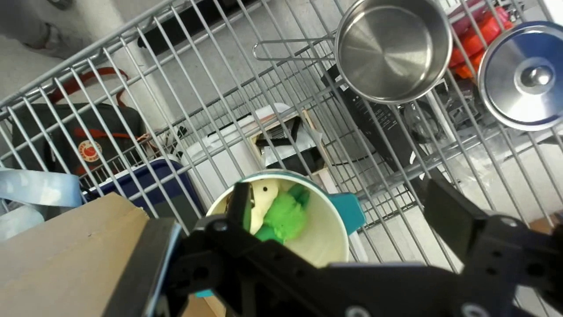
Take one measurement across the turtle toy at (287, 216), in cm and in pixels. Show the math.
Actual size: about 3.6 cm
Edges: (270, 206), (304, 226)
Size in the image = sqrt((304 - 270)^2 + (226 - 206)^2) = 39 px
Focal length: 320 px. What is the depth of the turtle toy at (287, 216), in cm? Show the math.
Distance = focal length * actual size / size in the image = 320 * 3.6 / 39 = 29.5 cm
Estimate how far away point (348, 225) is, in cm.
26.3
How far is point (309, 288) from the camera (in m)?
0.079
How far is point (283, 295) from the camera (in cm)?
8.2
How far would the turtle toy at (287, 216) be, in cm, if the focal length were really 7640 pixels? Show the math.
Distance = focal length * actual size / size in the image = 7640 * 3.6 / 39 = 705.2 cm
